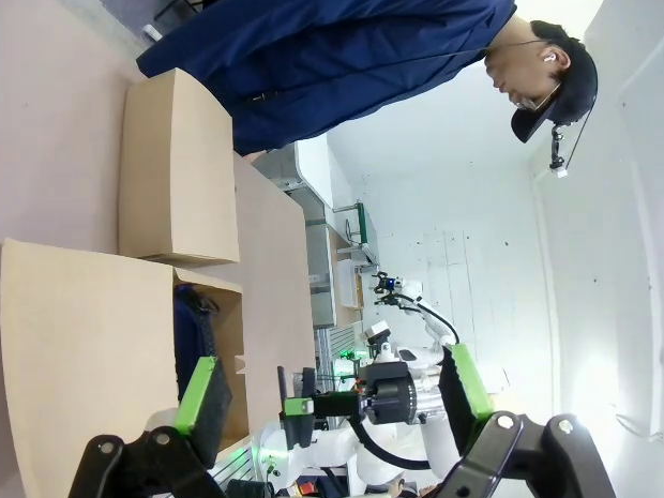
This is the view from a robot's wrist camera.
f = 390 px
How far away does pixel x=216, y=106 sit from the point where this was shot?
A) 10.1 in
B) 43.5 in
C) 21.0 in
C
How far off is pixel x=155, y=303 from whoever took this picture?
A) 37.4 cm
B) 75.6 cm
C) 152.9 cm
A
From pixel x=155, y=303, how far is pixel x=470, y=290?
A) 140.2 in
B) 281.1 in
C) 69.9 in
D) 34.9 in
A
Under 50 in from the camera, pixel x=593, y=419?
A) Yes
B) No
B
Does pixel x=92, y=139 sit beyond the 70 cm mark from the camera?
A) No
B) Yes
A
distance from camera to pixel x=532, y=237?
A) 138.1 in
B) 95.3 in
A
